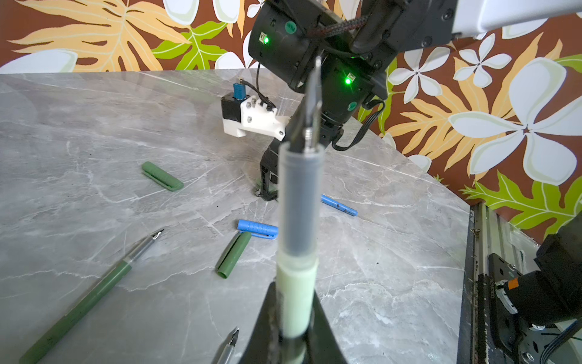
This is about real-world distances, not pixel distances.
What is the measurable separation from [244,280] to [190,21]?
0.510 metres

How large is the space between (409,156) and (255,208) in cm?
56.4

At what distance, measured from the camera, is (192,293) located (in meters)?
0.211

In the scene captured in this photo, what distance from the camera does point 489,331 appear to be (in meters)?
0.304

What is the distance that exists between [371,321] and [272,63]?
304mm

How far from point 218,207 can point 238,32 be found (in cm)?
48.0

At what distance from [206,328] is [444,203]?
56.2cm

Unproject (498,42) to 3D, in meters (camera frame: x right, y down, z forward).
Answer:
(0.463, -0.285, 0.454)

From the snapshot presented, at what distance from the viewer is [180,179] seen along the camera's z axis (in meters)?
0.294

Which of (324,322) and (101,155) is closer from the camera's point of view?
(324,322)

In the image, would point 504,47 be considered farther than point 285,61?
Yes

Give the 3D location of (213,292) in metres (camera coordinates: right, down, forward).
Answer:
(-0.081, 0.113, 0.218)

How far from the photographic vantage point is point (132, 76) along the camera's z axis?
0.410 m

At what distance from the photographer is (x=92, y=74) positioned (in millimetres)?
375

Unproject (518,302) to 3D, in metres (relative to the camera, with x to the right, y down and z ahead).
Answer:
(0.361, 0.181, 0.321)

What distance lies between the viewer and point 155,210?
0.831ft

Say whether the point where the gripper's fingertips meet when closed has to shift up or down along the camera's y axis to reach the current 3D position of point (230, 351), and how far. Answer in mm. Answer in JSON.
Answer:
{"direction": "down", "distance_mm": 98}

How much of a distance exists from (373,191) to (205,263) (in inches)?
13.62

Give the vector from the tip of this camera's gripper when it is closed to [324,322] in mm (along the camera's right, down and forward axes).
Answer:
(12, -5, -25)

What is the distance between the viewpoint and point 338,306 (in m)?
0.254

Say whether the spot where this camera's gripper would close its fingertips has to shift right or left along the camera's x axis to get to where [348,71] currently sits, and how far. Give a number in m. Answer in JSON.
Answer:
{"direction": "right", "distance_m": 0.054}

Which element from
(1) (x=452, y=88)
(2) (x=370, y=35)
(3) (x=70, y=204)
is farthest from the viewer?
(1) (x=452, y=88)

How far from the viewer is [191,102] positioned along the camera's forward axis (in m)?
0.423

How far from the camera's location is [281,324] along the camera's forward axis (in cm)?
6.6

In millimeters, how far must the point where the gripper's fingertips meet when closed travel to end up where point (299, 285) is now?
42

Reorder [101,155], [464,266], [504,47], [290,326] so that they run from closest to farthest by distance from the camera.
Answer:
[290,326] → [101,155] → [464,266] → [504,47]

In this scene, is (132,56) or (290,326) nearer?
(290,326)
